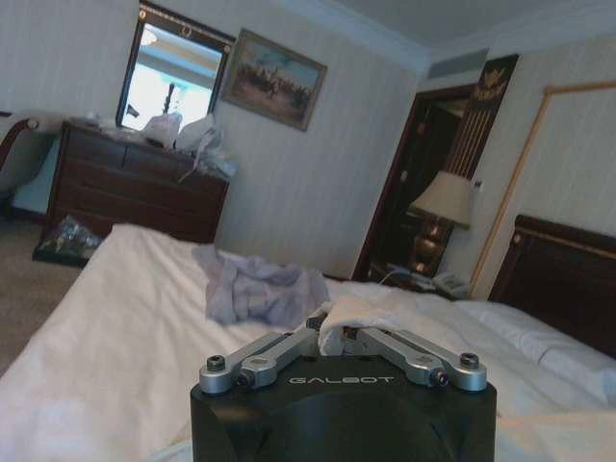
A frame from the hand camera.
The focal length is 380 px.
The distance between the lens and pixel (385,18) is 3.29 m.
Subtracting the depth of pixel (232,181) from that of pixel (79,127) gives -0.91 m.
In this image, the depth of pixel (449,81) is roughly 3.30 m.
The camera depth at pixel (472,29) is 3.01 m.
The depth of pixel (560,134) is 2.21 m.
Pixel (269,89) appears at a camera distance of 3.32 m.
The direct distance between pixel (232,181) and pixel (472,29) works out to 2.35 m.
